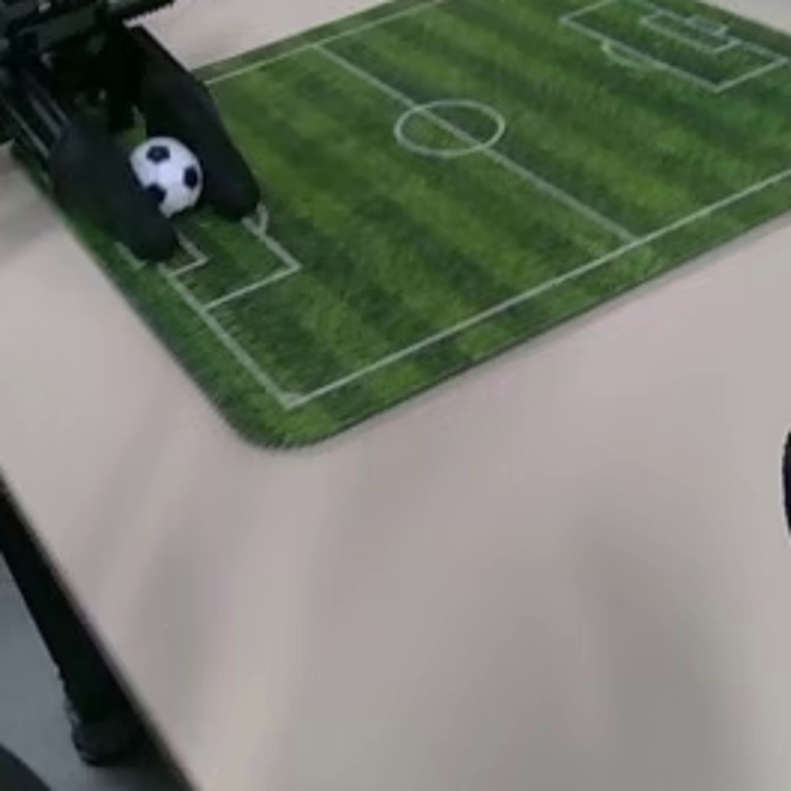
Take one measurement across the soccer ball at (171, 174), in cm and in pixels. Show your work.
Physical span: about 2.3 cm
Edges: (145, 140), (194, 205)
Apparent span = sqrt((194 - 145)^2 + (205 - 140)^2) = 81 px
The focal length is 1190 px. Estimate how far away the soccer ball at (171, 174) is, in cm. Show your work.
Depth = focal length * physical span / apparent span = 1190 * 2.3 / 81 = 33.8 cm
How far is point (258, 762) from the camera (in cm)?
20.1
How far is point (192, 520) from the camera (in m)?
0.249
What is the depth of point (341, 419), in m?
0.266
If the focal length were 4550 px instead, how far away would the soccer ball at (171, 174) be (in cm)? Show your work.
Depth = focal length * physical span / apparent span = 4550 * 2.3 / 81 = 129.2 cm
